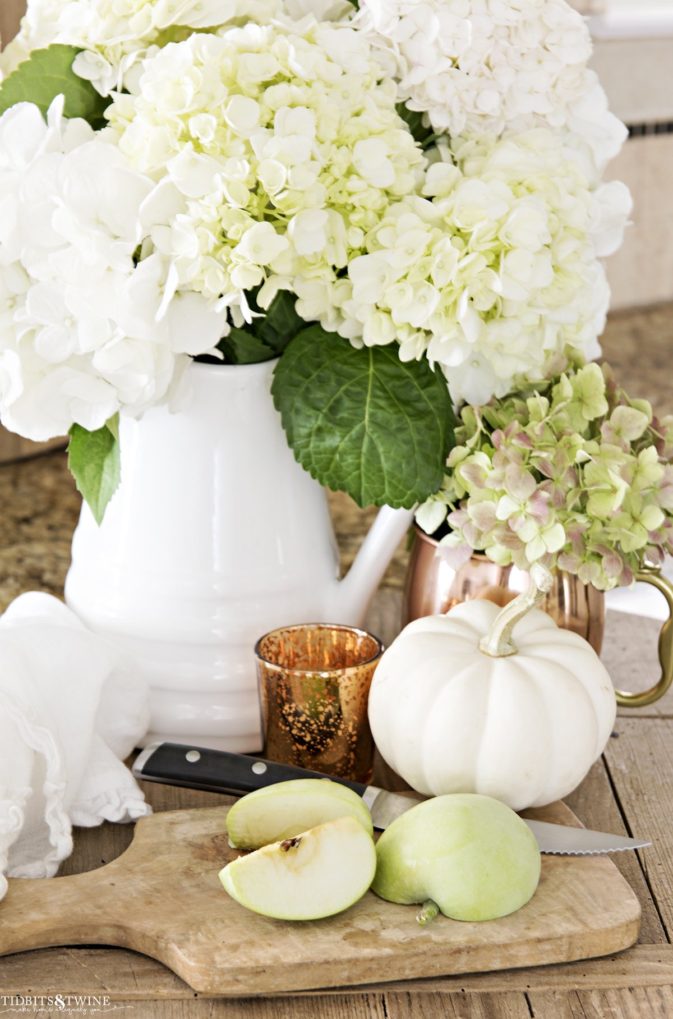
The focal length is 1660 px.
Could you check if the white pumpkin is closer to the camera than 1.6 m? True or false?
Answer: true
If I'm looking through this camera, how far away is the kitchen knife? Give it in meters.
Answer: 0.742 m
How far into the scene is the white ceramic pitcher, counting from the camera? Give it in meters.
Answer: 0.794 m
